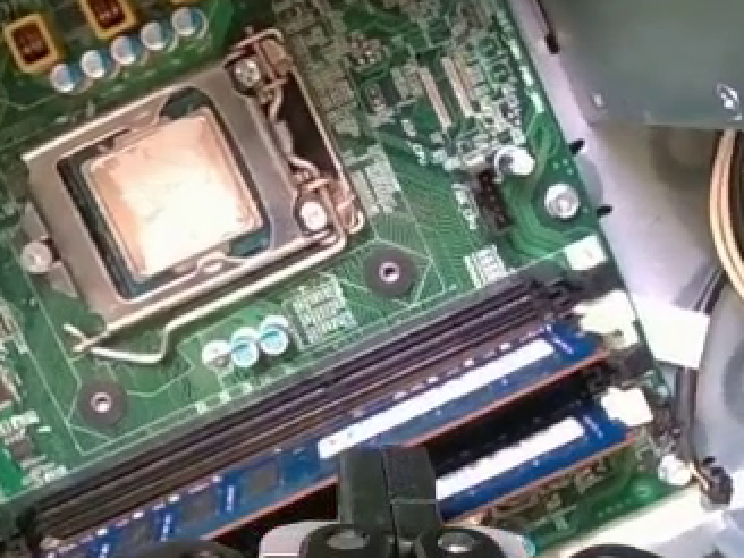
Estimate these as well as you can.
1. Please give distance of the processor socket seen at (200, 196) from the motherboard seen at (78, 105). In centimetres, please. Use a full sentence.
The real-world distance between the processor socket seen at (200, 196) and the motherboard seen at (78, 105) is approximately 3.5 cm.
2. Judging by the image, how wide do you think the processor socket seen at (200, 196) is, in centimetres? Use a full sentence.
The processor socket seen at (200, 196) measures 6.8 cm across.
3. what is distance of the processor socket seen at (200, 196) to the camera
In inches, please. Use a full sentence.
The processor socket seen at (200, 196) lies at roughly 8.0 in from the camera.
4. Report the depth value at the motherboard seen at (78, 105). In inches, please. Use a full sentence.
Measured from the camera, the motherboard seen at (78, 105) is 8.0 in away.
